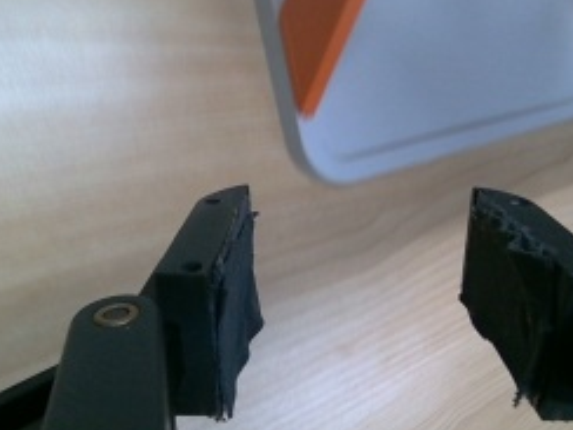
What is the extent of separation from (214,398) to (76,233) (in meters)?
0.110

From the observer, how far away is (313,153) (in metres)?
0.200

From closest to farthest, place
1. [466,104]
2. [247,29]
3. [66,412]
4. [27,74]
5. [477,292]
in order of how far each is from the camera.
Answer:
[66,412]
[477,292]
[27,74]
[247,29]
[466,104]

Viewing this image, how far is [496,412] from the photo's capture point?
0.277 m

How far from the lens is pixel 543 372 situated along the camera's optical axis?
7.8 centimetres

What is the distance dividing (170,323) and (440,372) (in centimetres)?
21.2

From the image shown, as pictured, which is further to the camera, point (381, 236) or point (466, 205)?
point (466, 205)

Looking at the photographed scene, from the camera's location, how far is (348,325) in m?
0.225

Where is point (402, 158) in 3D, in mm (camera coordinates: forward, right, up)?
(223, 51, 25)

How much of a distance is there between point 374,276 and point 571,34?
19.0 cm

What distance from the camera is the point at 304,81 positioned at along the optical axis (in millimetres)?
187

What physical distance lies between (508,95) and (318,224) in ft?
0.429

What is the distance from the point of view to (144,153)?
0.179 meters

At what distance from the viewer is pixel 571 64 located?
0.288m

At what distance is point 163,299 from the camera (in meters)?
0.074

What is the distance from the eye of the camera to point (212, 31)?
0.190 meters

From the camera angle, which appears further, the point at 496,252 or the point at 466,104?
the point at 466,104

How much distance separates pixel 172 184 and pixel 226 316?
0.362ft

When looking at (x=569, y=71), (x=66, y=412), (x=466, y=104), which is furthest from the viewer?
(x=569, y=71)

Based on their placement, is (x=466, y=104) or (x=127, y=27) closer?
(x=127, y=27)

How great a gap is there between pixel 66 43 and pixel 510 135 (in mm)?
209

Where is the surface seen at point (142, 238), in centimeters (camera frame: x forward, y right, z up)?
(17.9, -5.0, -0.8)

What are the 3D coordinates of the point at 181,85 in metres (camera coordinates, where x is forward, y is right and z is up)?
(0.185, -0.037, 0.046)
